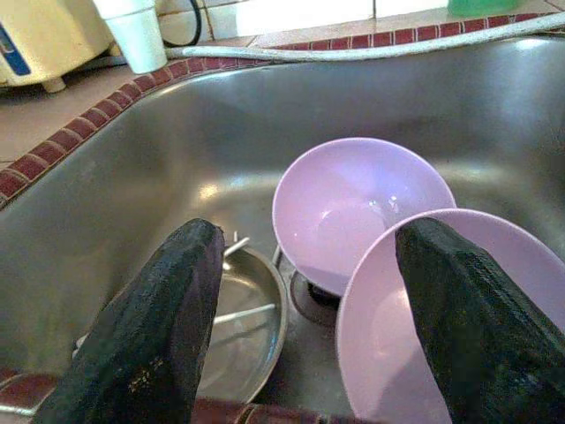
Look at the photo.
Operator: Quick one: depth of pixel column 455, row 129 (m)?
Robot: 0.345
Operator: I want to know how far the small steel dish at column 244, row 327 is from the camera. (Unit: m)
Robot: 0.278
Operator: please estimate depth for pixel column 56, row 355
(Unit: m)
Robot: 0.242
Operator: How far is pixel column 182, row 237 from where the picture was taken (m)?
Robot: 0.084
